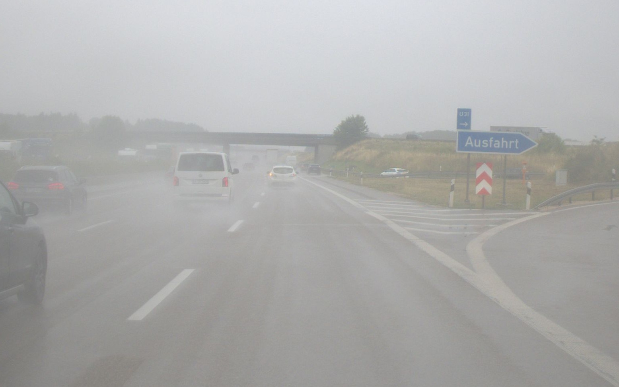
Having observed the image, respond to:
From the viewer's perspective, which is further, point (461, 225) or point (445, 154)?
point (445, 154)

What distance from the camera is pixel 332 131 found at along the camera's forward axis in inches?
2314

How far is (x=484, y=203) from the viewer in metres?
51.8

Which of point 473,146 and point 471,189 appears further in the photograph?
point 473,146

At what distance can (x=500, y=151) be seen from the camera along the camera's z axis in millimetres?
58350

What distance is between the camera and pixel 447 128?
58.4 meters

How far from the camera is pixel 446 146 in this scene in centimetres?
5856

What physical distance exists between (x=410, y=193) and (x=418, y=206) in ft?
2.18

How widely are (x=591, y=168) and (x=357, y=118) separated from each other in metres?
10.1

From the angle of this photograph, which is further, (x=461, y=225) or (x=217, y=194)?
(x=461, y=225)

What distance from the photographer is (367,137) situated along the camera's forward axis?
2312 inches

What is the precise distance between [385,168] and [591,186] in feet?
34.4

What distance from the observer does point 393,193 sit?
58754 mm

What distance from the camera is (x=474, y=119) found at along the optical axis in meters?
58.4

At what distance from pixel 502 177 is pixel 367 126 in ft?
28.8

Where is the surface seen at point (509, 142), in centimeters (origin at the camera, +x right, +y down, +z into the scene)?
(848, -216, 5825)

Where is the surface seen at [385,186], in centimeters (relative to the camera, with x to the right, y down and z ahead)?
(323, -29, 5872)

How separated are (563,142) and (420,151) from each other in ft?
19.8

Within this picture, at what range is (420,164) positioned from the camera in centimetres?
5870

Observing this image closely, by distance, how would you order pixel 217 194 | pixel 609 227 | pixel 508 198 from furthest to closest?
1. pixel 609 227
2. pixel 508 198
3. pixel 217 194

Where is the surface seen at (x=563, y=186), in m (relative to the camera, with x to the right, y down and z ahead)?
(9.49, -0.28, 51.35)

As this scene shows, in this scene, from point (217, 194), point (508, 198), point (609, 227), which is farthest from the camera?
point (609, 227)

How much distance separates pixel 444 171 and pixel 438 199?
22.1ft
